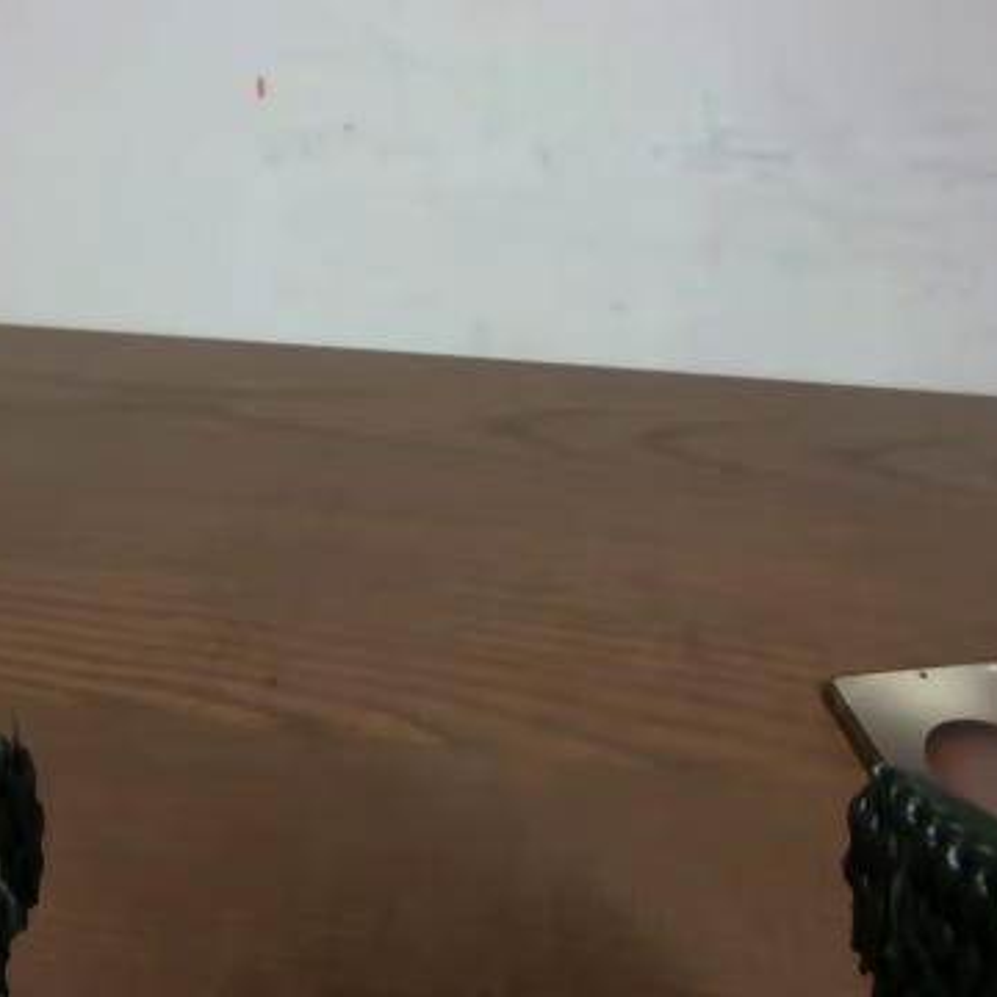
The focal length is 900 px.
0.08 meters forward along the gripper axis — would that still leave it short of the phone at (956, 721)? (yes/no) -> yes
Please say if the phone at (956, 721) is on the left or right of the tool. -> My answer: right.
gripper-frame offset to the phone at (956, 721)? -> Shift 0.182 meters right, 0.145 meters down and 0.188 meters forward.
